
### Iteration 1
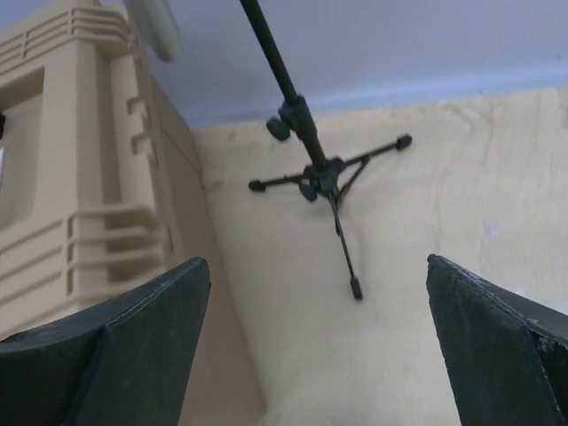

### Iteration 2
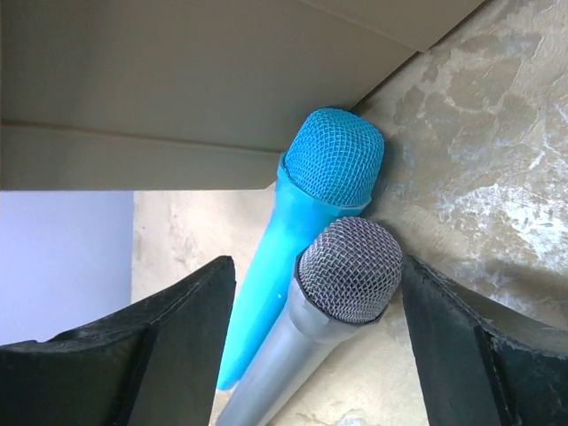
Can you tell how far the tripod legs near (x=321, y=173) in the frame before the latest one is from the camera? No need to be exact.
0.37 meters

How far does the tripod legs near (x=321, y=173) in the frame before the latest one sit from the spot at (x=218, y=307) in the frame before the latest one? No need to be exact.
0.16 meters


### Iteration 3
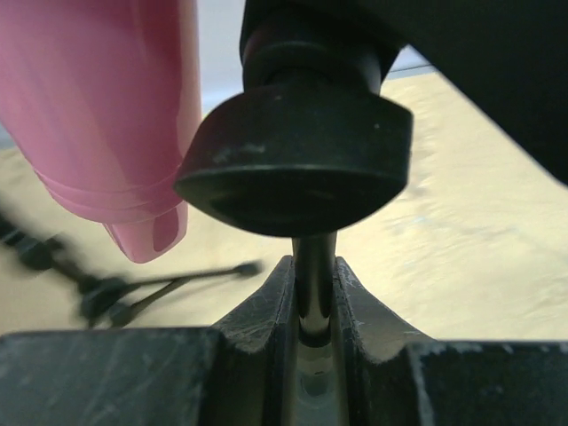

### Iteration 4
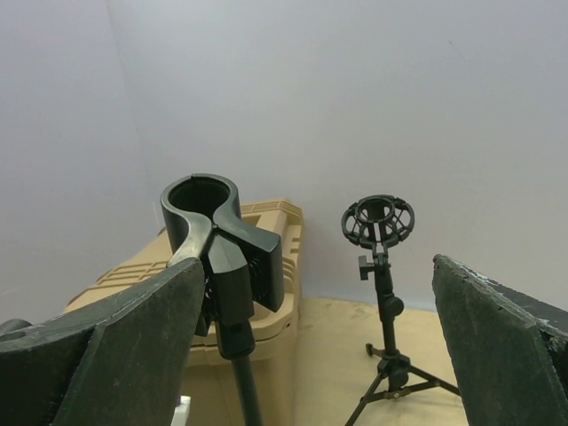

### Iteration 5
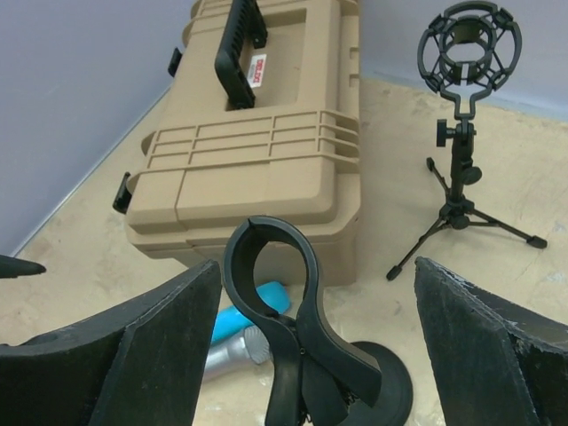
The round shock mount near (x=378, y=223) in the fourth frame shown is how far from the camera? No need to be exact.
0.48 meters

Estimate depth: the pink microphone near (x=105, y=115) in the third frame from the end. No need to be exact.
0.07 meters

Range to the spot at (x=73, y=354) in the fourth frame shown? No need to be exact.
0.07 meters

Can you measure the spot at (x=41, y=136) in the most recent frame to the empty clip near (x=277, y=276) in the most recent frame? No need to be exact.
0.54 meters

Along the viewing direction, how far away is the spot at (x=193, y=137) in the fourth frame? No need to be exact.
0.88 meters

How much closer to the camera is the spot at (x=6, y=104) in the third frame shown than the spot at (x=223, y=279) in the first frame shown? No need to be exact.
0.34 meters

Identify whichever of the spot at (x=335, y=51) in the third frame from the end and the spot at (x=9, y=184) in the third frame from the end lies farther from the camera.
the spot at (x=9, y=184) in the third frame from the end

